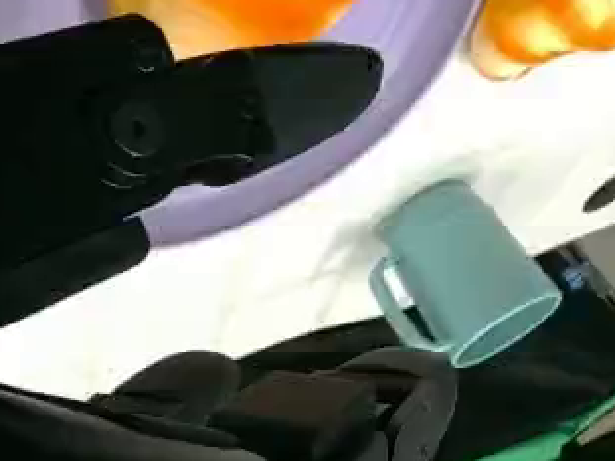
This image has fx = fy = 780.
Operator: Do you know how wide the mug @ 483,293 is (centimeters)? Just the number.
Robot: 8.9
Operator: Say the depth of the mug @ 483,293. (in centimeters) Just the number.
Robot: 44.3
